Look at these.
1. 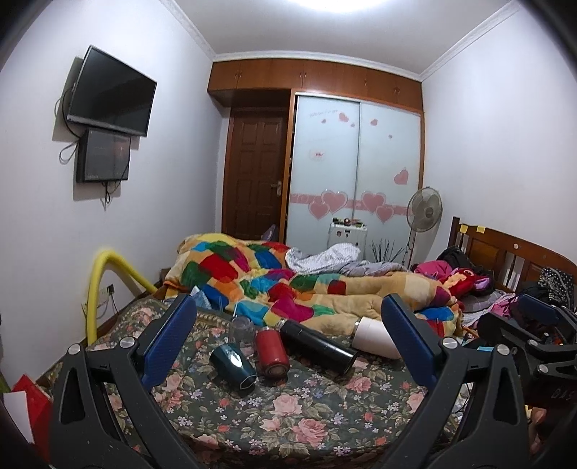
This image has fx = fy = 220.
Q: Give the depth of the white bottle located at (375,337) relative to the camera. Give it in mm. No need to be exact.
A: 448 millimeters
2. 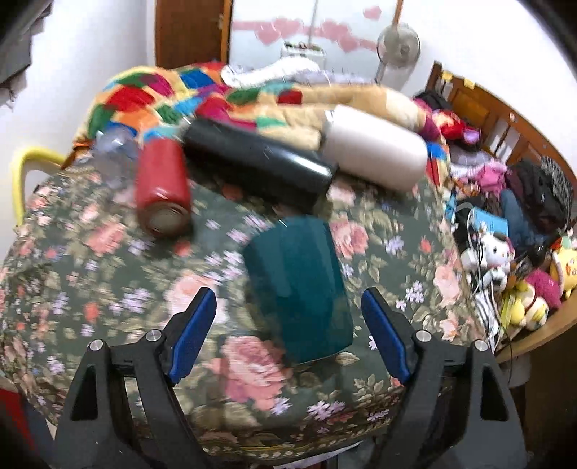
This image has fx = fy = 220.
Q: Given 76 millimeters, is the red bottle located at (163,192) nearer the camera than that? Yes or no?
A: no
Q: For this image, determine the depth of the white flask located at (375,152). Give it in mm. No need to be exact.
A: 239 millimeters
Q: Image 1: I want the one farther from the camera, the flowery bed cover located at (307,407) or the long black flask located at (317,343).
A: the long black flask
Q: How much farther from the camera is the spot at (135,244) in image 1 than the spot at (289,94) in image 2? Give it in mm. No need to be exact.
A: 748 millimeters
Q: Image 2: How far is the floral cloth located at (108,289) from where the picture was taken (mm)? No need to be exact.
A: 162 millimeters
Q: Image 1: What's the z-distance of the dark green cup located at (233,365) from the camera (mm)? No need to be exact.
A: 363 millimeters
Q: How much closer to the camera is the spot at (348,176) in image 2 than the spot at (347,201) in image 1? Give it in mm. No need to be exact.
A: 2033 millimeters
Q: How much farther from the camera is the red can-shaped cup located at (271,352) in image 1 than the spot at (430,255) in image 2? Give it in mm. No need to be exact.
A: 181 millimeters
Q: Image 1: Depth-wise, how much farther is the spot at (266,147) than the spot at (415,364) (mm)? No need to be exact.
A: 2781 millimeters
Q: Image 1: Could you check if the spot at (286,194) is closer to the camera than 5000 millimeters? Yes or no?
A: yes
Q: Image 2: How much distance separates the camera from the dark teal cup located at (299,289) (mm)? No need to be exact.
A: 127 millimeters
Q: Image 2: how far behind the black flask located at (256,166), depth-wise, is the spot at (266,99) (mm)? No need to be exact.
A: 417 millimeters
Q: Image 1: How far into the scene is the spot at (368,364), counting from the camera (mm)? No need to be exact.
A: 436 millimeters
